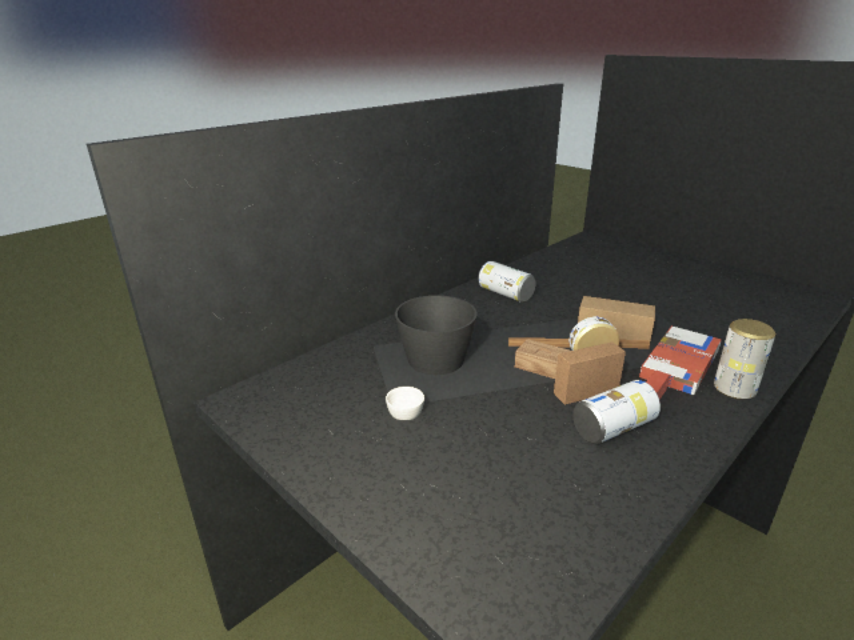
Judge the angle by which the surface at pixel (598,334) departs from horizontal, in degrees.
89

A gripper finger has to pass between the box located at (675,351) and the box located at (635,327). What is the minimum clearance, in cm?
2.2

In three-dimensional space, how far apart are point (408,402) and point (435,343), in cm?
11.0

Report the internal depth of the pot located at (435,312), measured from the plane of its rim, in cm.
9.7

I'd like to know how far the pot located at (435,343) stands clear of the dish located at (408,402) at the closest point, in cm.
7.4

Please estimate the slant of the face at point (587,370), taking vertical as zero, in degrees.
0

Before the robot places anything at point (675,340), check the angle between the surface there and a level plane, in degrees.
0

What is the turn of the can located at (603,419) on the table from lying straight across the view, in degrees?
29

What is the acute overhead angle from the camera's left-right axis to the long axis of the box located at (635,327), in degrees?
21

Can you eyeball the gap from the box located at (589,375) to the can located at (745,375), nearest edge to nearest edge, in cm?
16.7

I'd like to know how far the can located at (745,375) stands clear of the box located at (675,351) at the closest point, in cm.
1.8

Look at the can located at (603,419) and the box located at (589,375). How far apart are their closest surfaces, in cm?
3.8

